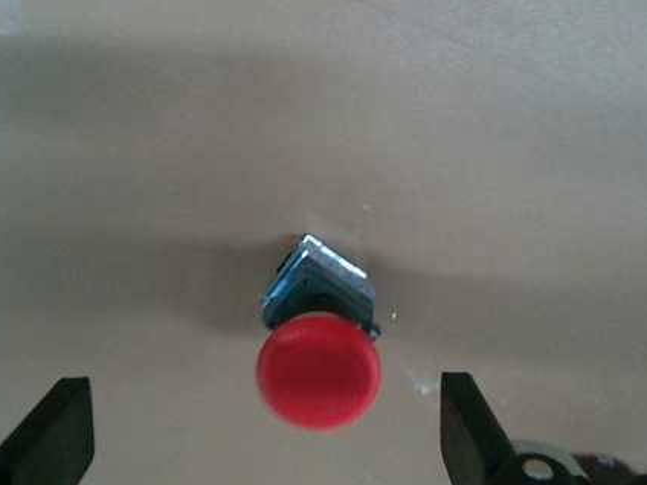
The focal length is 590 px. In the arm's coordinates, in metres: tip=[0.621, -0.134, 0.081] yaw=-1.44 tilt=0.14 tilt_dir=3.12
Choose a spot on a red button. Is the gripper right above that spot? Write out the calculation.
Red button: at (318, 371)
Where the gripper would land: (273, 359)
Error right in the picture ≈ 0.013 m
Error up in the picture ≈ -0.004 m
Picture right, in the arm's axes = (cos(yaw), sin(yaw)) = (cos(-1.44), sin(-1.44)) = (0.130, -0.991)
Picture up, in the arm's axes = (-sin(yaw), cos(yaw)) = (0.991, 0.130)
Move = error right * picture right + error up * picture up = 0.013 * (0.130, -0.991) + (-0.004) * (0.991, 0.130) = (-0.002, -0.013) m
New position = tip + move = (0.621, -0.134) + (-0.002, -0.013) = (0.619, -0.147) m
Distance to move = sqrt((-0.002)^2 + (-0.013)^2) = 0.013 m
Lined up (within 0.02 m)? 0.013 < 0.02, so yes
